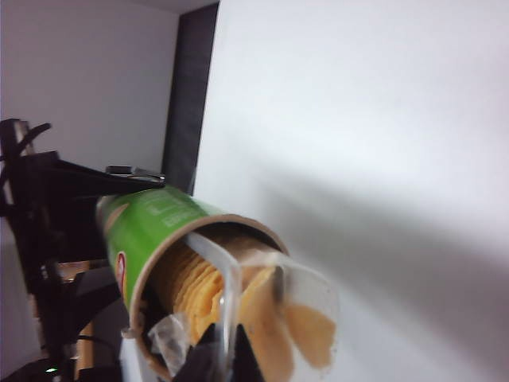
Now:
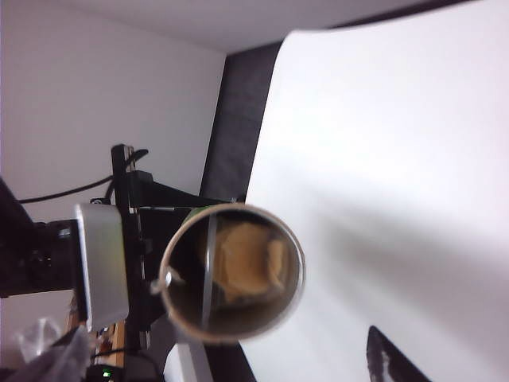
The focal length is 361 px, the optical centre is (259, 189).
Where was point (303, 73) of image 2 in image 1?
[247, 20]
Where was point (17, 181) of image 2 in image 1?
out of view
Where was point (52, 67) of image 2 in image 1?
out of view
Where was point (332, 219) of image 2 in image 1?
[284, 190]
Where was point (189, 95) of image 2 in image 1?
[142, 59]
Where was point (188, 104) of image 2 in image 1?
[141, 69]
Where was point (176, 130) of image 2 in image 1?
[131, 98]
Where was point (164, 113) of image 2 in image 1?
[115, 79]
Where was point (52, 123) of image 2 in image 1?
out of view
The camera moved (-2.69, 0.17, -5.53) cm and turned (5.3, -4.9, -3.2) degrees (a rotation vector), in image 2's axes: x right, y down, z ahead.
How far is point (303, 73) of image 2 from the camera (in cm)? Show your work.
In image 1: (247, 20)
Lens distortion: small
With the camera's turn undone = (247, 20) rotated by (-5.3, 4.9, 3.2) degrees = (286, 59)
Disparity in x = 286 - 303 = -17 px
Pixels from centre = 286 - 259 = 27 px
Depth = (focal length * move right - pixels from centre * move ahead) / disparity = (361 * (-2.69) - 27 * (-5.53)) / (-17) = (-971.09 - (-149.31)) / (-17) = -821.78 / (-17) = 48.3 cm
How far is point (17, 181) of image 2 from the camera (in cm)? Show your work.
In image 1: out of view, so can't triangulate
Estimated depth: about 225.8 cm
